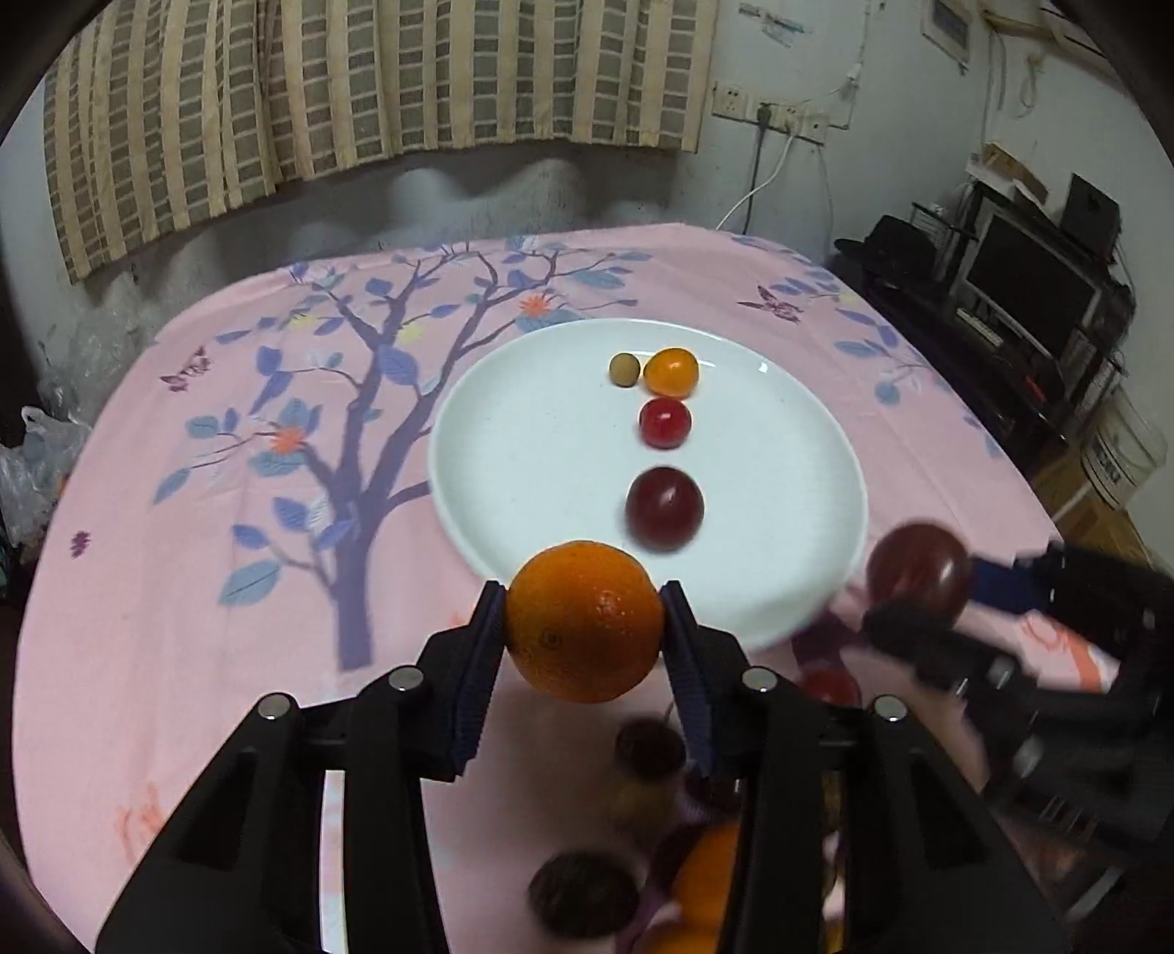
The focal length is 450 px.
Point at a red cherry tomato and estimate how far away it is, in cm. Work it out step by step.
Pixel: (665, 423)
Edge pixels: (638, 423), (691, 423)
Size in pixels = 691 − 638 = 53 px
Real size ≈ 3.3 cm
Depth = focal length × real size / size in pixels = 450 × 3.3 / 53 = 28.0 cm
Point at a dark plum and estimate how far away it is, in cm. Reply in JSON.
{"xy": [665, 509], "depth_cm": 21.2}
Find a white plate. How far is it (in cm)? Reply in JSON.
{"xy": [529, 441], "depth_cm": 27.9}
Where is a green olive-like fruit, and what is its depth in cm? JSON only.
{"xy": [624, 368], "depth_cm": 31.0}
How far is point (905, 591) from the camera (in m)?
0.106
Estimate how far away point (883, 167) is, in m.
0.809
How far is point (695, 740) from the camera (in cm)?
7.5
